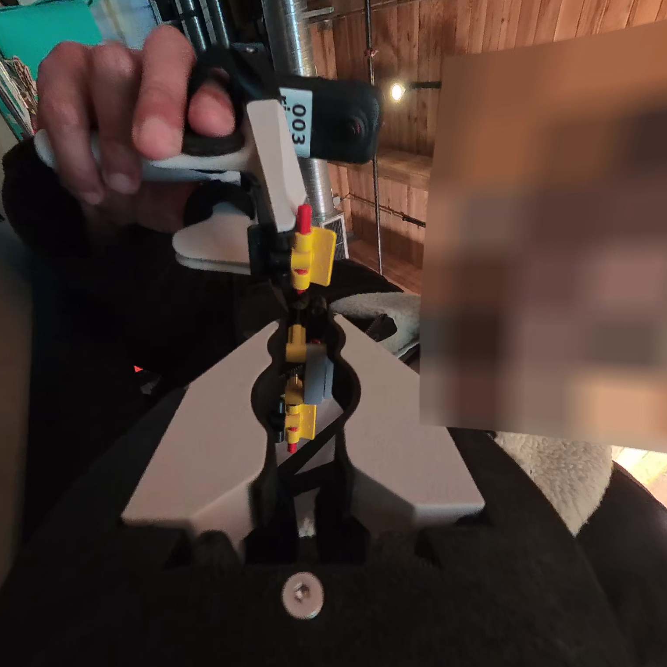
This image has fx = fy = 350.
Estimate how far from the lens pixel (599, 526) is. Give it in inches. 9.7 inches
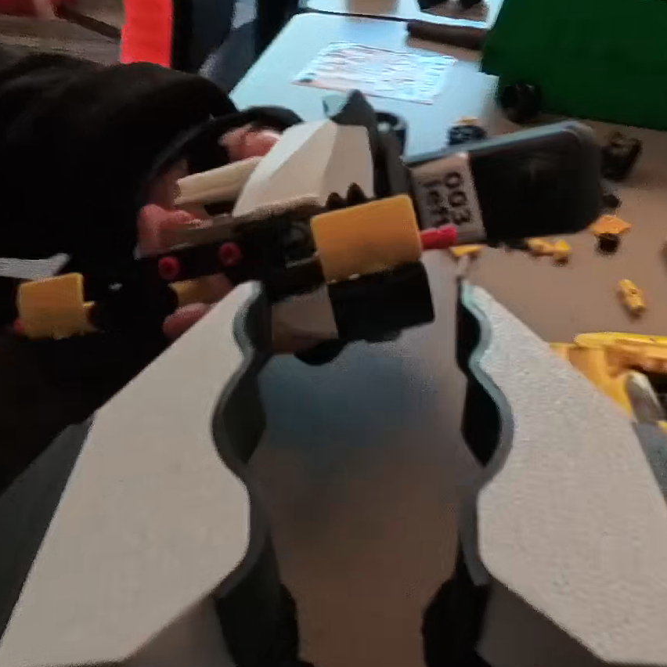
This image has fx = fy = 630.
Estimate how far from the lens pixel (263, 533) is. Give it in inches. 3.0 inches
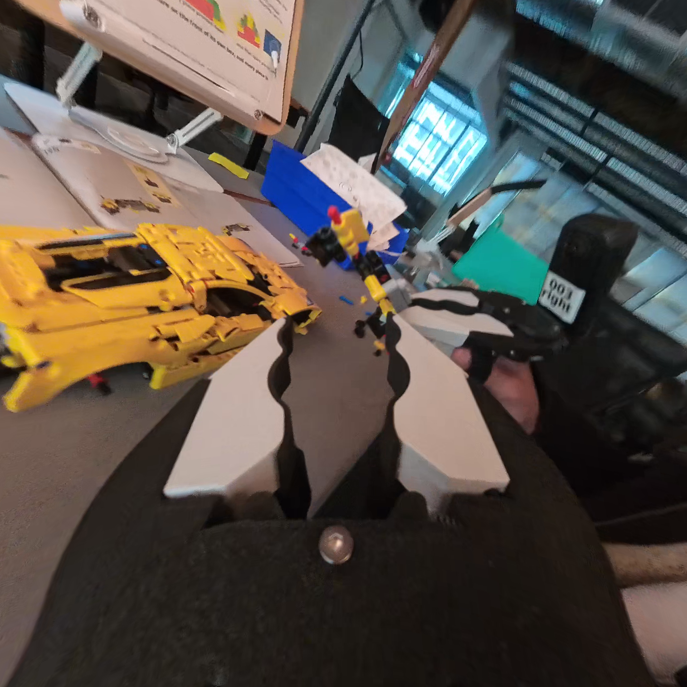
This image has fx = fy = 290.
Estimate how far from the lens pixel (181, 210) is. Give it in inches. 14.4 inches
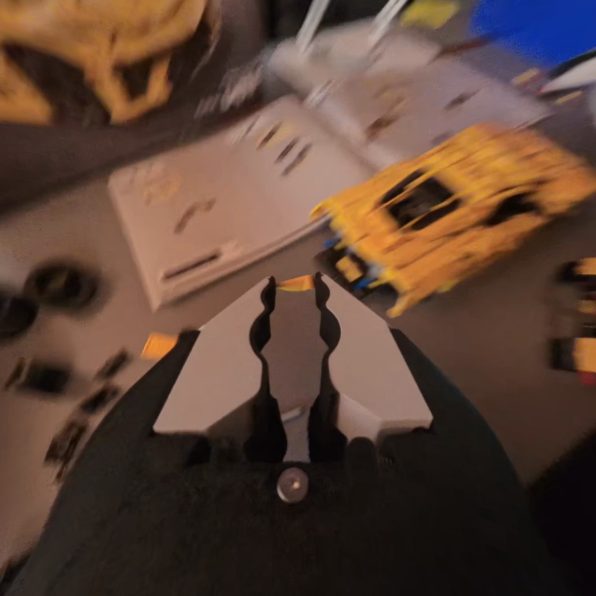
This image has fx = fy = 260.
Estimate how far from the lens pixel (488, 354) is. Give it in inches. 8.1 inches
